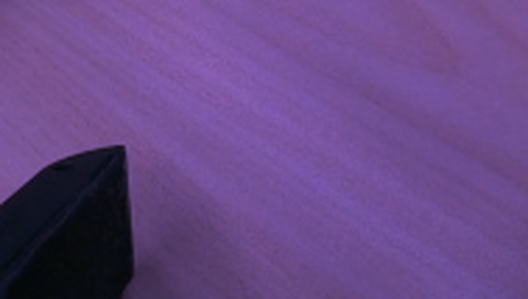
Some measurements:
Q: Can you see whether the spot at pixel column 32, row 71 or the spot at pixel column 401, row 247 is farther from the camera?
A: the spot at pixel column 32, row 71
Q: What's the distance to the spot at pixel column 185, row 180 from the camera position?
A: roughly 11.3 cm
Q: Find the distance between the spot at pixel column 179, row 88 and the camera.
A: roughly 12.2 cm
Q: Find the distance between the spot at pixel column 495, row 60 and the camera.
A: roughly 12.1 cm
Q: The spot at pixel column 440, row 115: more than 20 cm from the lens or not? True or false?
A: false
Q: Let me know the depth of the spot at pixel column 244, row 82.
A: roughly 12.2 cm
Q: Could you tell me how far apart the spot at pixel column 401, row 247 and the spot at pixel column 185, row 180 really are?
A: roughly 4.0 cm
